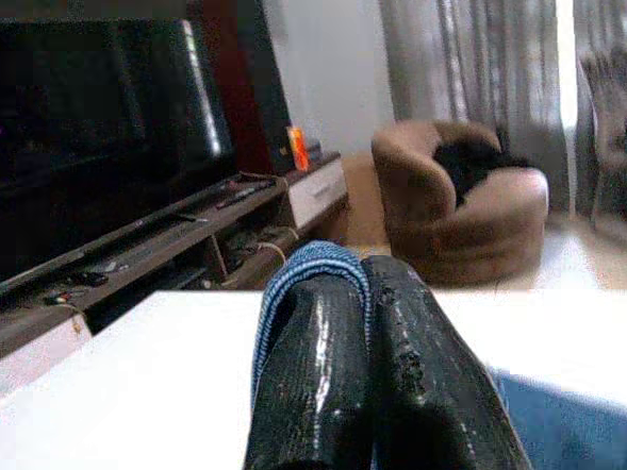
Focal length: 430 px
Say which is nearer to the lens: point (x=116, y=273) or point (x=12, y=375).
[A] point (x=12, y=375)
[B] point (x=116, y=273)
[A] point (x=12, y=375)
am i right that point (x=34, y=311) is further from camera than point (x=385, y=298)
[A] No
[B] Yes
[B] Yes
From the camera's viewpoint, is point (x=29, y=308) closer in than point (x=279, y=280)?
[A] No
[B] Yes
[A] No
So how far is point (x=12, y=375) from point (x=34, y=311)?
[A] 16.9 cm
[B] 32.9 cm
[A] 16.9 cm
